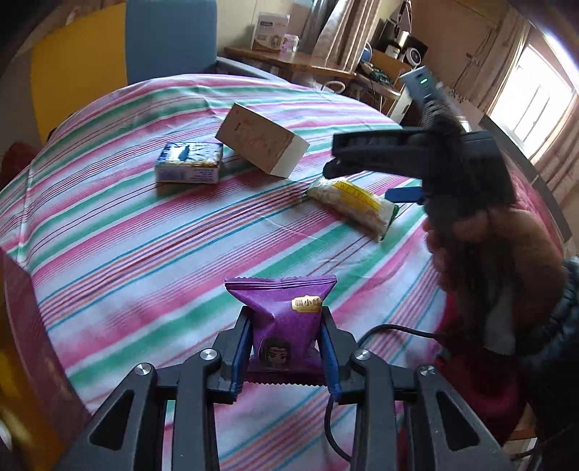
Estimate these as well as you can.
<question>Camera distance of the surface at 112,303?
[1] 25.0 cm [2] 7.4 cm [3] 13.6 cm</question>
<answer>3</answer>
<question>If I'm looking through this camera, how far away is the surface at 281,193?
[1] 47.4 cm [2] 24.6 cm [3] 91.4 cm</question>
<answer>2</answer>
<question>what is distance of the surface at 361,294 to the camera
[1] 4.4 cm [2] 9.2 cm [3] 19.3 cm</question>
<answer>3</answer>
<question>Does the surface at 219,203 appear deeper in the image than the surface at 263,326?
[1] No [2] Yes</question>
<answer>2</answer>
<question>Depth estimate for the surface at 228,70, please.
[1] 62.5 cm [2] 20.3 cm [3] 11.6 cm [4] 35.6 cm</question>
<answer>1</answer>
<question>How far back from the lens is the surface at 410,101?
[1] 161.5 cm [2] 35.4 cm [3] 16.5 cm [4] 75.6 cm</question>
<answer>1</answer>
